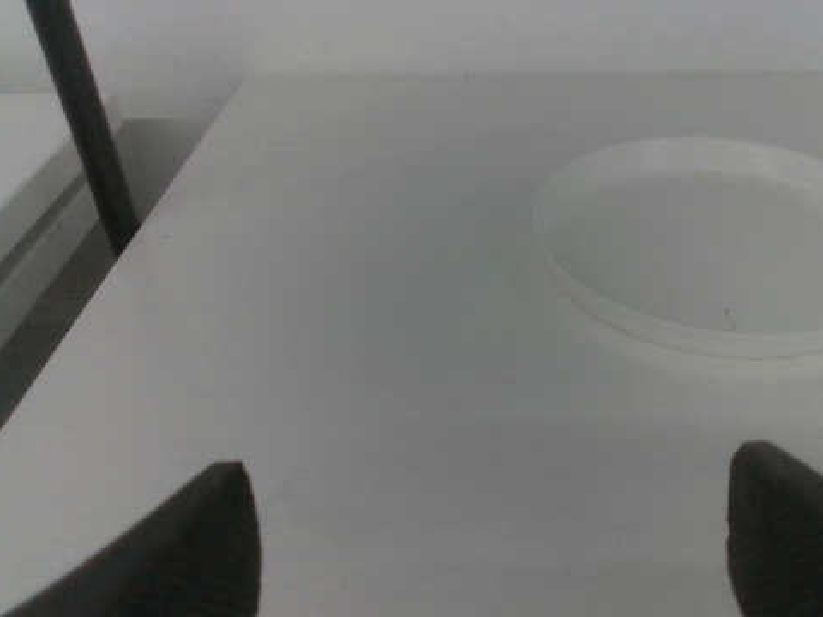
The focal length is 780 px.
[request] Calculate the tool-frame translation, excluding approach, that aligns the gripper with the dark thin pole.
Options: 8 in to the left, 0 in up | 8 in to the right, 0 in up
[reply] 8 in to the left, 0 in up
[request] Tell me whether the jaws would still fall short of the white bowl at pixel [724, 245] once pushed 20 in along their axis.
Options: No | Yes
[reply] No
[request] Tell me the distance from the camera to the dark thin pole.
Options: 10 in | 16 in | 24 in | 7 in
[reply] 16 in
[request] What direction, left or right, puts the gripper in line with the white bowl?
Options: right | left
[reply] right
